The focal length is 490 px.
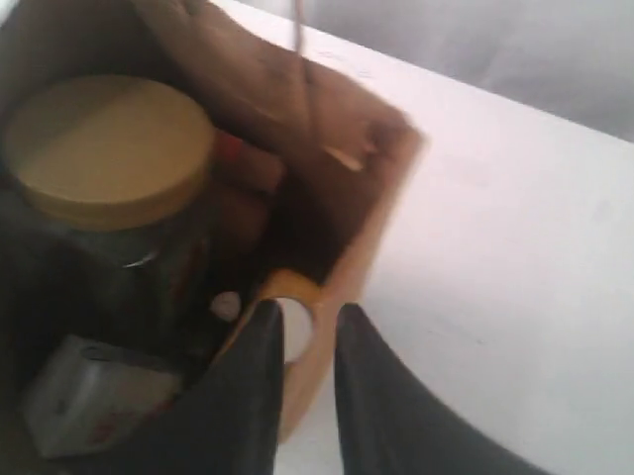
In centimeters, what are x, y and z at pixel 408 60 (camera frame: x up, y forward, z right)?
(20.4, 63.9, 12.1)

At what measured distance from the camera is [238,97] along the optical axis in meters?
0.261

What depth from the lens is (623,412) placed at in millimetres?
414

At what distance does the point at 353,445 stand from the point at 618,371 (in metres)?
0.429

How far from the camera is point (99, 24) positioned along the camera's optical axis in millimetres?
246

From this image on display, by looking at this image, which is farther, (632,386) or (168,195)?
(632,386)

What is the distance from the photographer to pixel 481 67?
61.0cm

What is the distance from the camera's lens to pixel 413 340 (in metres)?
0.428

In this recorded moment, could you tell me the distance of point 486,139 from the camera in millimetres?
512

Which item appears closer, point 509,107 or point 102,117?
point 102,117

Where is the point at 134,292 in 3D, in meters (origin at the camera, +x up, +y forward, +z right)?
(-0.039, 0.255, -0.094)

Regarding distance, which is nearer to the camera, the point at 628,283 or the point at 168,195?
the point at 168,195

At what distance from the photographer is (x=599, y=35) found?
20.44 inches

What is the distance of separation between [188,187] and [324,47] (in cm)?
37.5

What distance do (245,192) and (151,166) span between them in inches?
3.64

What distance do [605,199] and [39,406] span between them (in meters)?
0.503

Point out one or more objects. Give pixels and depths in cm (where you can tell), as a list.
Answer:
- small boxy carton (85,400): 23.3 cm
- round clear jar (110,147)

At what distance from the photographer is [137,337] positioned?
0.950 feet
